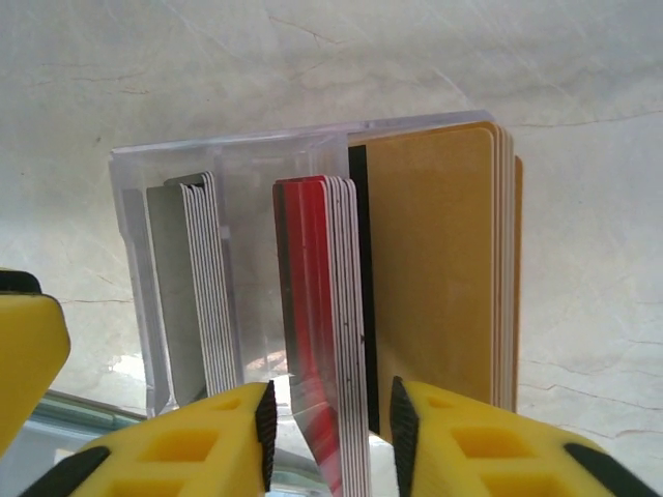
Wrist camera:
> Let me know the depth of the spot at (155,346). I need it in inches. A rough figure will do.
Looks like 7in.
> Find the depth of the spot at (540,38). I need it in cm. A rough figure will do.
The depth is 14cm.
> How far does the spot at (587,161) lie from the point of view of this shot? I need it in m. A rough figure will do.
0.15m.
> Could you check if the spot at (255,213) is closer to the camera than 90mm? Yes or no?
No.
